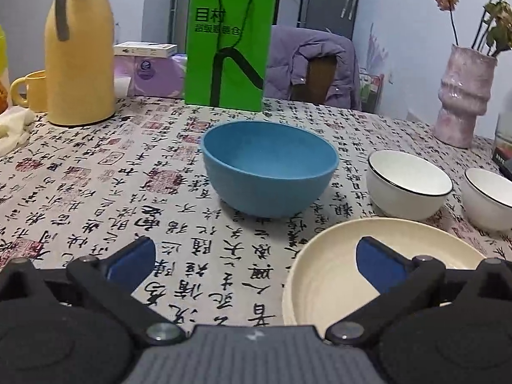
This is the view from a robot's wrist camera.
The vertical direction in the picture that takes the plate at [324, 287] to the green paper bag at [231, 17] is up.
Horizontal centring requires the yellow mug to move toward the right.
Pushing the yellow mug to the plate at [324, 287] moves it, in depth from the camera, closer
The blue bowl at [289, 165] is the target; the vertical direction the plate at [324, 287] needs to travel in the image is up.
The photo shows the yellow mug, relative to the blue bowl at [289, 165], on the left.
